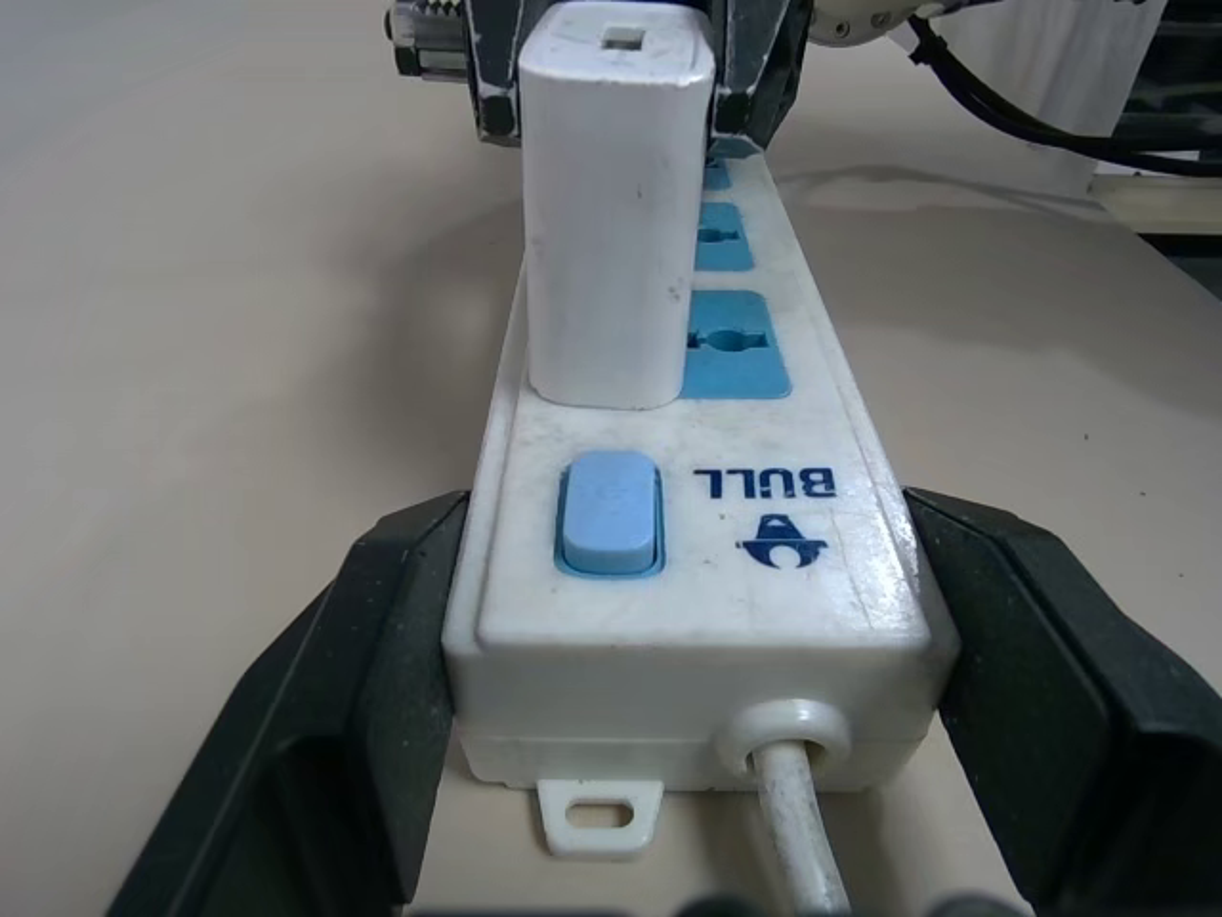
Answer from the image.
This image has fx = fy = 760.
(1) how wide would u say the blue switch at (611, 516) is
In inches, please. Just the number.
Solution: 0.5
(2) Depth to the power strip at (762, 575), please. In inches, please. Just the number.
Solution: 3.4
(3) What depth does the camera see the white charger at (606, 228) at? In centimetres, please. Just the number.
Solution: 9.2
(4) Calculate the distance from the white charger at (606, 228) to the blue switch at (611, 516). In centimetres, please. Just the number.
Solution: 3.5
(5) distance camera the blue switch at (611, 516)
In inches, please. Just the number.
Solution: 3.5
